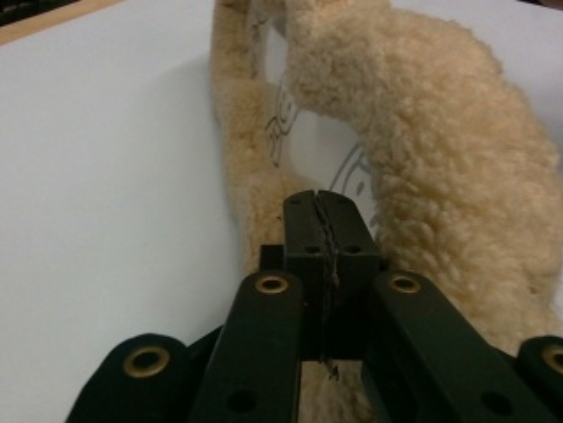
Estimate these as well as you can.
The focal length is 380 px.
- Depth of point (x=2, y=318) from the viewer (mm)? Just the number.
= 166
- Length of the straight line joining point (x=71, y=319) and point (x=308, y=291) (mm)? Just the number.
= 133
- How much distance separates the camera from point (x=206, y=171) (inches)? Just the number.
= 9.2
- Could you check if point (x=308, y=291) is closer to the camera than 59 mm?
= no
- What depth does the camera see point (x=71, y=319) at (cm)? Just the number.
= 16.6
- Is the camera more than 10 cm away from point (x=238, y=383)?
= no
